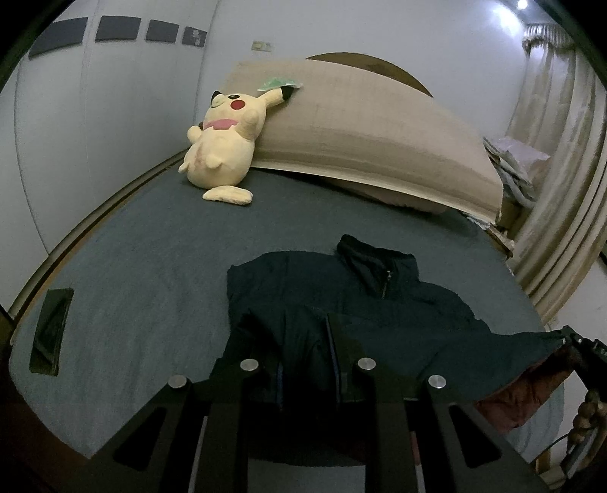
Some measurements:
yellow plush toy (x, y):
(224,148)
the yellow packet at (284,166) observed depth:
not in the image
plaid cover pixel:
not in this picture
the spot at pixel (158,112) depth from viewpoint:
40 in
